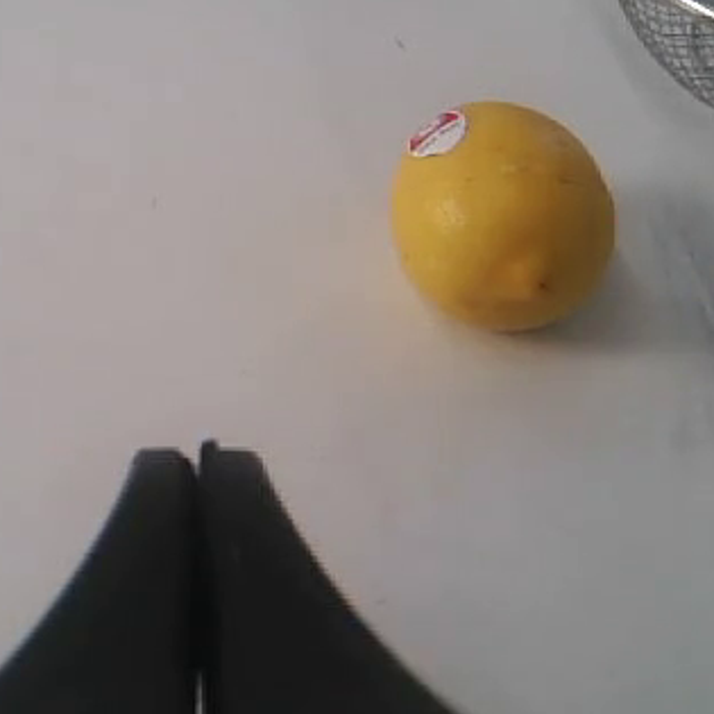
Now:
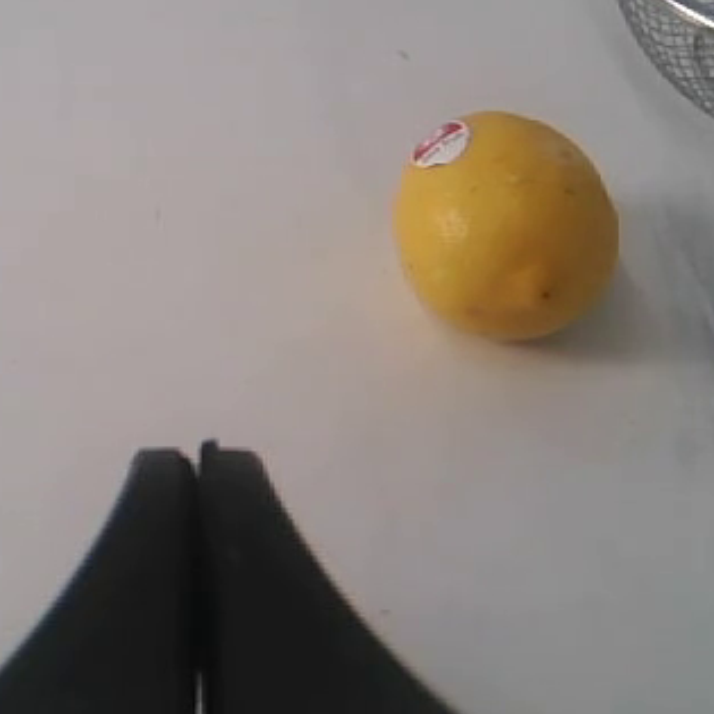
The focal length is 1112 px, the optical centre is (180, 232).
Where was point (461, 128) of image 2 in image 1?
[457, 117]
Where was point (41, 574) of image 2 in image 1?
[37, 566]
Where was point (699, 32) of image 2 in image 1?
[696, 21]
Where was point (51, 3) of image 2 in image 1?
out of view
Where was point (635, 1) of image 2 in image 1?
out of view
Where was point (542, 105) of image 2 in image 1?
[539, 95]
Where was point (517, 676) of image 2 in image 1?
[514, 667]
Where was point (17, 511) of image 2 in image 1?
[12, 503]
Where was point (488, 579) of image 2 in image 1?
[485, 569]
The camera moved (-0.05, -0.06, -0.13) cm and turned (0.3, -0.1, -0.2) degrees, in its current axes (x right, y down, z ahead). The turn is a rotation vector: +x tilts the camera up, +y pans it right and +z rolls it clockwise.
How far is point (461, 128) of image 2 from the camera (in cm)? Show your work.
In image 1: (457, 117)
Lens distortion: small
With the camera's turn undone = (457, 117) rotated by (-0.3, 0.1, 0.2) degrees = (459, 124)
Parallax in y = 124 - 128 = -4 px, too small to triangulate
Depth ~ 29.0 cm
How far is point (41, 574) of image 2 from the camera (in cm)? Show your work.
In image 1: (37, 566)
Lens distortion: small
With the camera's turn undone = (37, 566) rotated by (-0.3, 0.1, 0.2) degrees = (38, 572)
Parallax in x = 38 - 41 = -3 px, too small to triangulate
Depth ~ 24.9 cm
